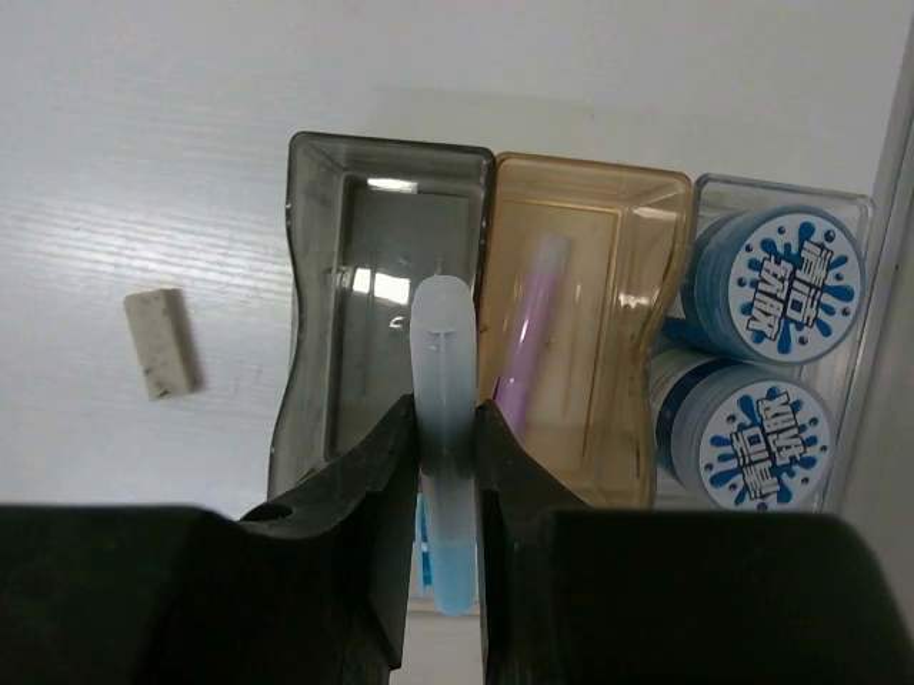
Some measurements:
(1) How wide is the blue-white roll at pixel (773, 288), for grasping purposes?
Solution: 2.7 in
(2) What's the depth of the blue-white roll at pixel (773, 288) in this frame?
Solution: 8.5 in
